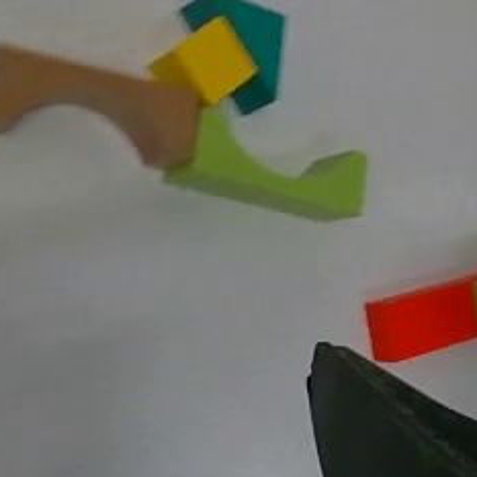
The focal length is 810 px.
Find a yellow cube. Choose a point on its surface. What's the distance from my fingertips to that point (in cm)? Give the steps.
Where the fingertips would meet: pixel (88, 359), depth ~ 14.9 cm
Yellow cube: pixel (213, 62), depth ~ 28.8 cm
Ahead = object depth - fingertip depth = 28.8 - 14.9 = 13.9 cm
Right of the fingertips ~ 3.9 cm
Down from the fingertips ~ -9.1 cm
Straight-line distance = sqrt(ahead**2 + right**2 + down**2) = sqrt(13.9**2 + 3.9**2 + (-9.1)**2) = 17.1 cm
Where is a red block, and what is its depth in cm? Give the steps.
Location: (432, 318)
Edges: (428, 288), (445, 347)
Size in pixels = sqrt((445 - 428)**2 + (347 - 288)**2) = 61 px
Real size ~ 2.6 cm
Distance = focal length * real size / size in pixels = 810 * 2.6 / 61 = 34.5 cm
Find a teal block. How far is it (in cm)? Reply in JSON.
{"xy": [258, 25], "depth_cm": 29.6}
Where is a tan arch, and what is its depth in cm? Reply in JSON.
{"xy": [154, 113], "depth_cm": 27.8}
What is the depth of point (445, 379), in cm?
35.1
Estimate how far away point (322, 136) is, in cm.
33.4
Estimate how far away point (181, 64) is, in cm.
28.7
